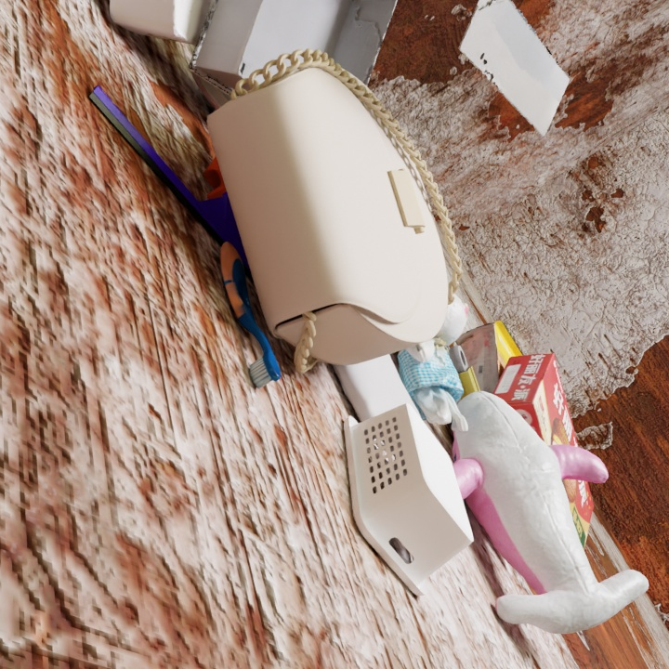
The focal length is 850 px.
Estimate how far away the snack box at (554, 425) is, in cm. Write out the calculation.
Endpoints: (532, 354), (581, 542)
True size ≈ 23.4 cm
Size in the image = sqrt((581 - 532)^2 + (542 - 354)^2) = 194 px
Depth = focal length * true size / size in the image = 850 * 23.4 / 194 = 102.5 cm
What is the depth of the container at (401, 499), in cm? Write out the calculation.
Endpoints: (367, 420), (421, 595)
True size ≈ 12.6 cm
Size in the image = sqrt((421 - 367)^2 + (595 - 420)^2) = 183 px
Depth = focal length * true size / size in the image = 850 * 12.6 / 183 = 58.5 cm
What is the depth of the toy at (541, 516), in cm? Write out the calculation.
Endpoints: (491, 393), (564, 633)
True size ≈ 24.4 cm
Size in the image = sqrt((564 - 491)^2 + (633 - 393)^2) = 251 px
Depth = focal length * true size / size in the image = 850 * 24.4 / 251 = 82.6 cm
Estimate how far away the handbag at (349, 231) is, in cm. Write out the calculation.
Endpoints: (293, 52), (381, 356)
True size ≈ 23.2 cm
Size in the image = sqrt((381 - 293)^2 + (356 - 52)^2) = 316 px
Depth = focal length * true size / size in the image = 850 * 23.2 / 316 = 62.4 cm
